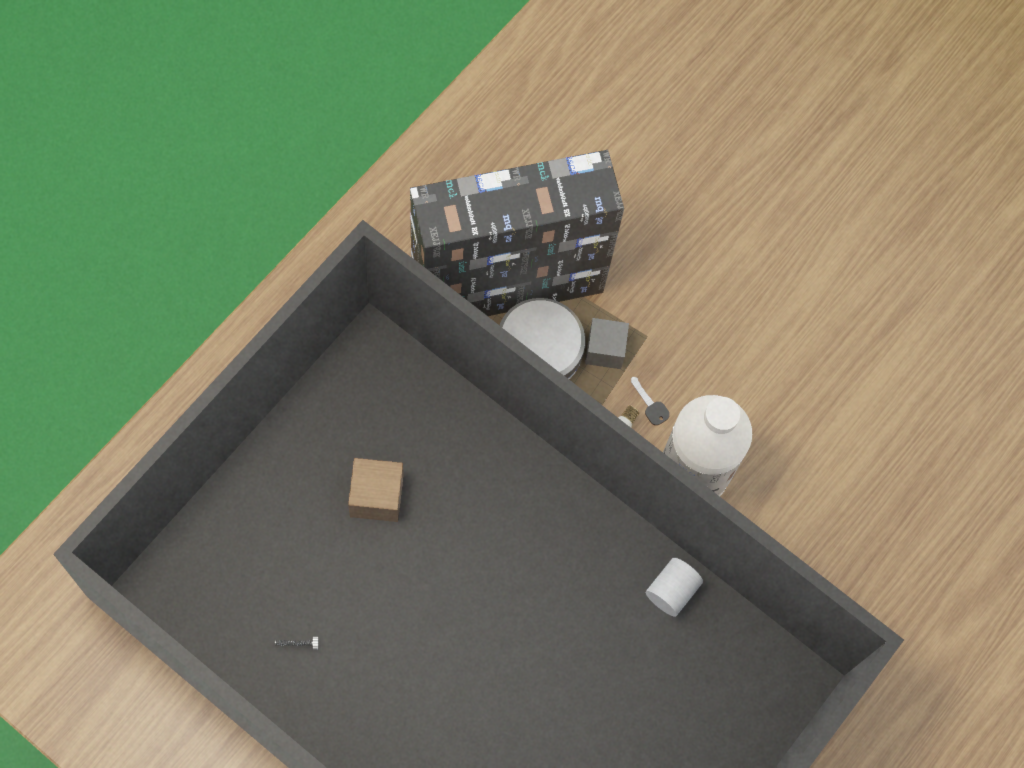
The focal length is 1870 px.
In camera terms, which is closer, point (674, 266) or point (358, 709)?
point (358, 709)

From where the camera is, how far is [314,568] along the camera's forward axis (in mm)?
1747

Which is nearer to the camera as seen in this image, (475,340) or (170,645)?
(170,645)

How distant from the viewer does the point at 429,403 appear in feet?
5.92

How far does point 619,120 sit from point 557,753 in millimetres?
646

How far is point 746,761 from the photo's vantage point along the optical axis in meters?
1.71

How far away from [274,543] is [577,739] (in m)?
0.34

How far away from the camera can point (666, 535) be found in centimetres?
177.1

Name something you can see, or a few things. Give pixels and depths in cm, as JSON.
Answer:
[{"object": "cylinder", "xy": [674, 587], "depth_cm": 172.1}, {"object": "block", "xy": [607, 343], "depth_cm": 179.6}]

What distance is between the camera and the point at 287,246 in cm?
269.6

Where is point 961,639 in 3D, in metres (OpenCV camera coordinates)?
(0.422, 0.240, 1.757)

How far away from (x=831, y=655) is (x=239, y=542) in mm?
559

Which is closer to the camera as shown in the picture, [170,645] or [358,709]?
[170,645]

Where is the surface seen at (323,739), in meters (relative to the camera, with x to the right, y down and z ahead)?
(-0.171, 0.323, 1.697)

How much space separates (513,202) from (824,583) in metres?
0.43

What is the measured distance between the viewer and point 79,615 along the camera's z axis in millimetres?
1726

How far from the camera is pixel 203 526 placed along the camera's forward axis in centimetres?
175.5

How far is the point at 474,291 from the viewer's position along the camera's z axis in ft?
5.79
